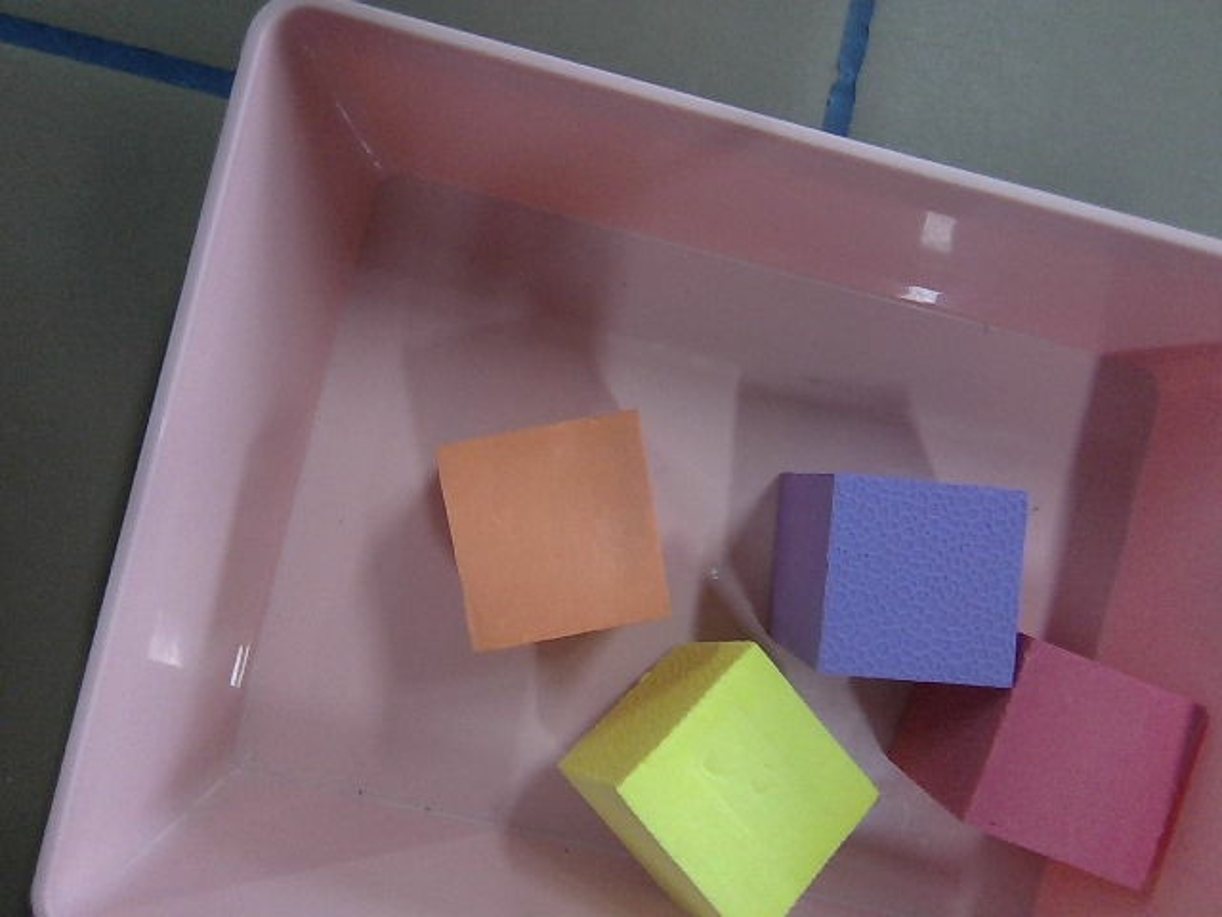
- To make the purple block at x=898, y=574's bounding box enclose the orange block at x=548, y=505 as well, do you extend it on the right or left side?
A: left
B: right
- A
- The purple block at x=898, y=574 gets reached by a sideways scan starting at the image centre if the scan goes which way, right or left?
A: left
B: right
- B
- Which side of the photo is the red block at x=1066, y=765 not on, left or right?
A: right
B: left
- B
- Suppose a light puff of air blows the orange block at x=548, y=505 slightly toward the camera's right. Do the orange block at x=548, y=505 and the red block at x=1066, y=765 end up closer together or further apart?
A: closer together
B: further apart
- A
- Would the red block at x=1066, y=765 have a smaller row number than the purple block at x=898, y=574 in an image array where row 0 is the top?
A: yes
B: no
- B
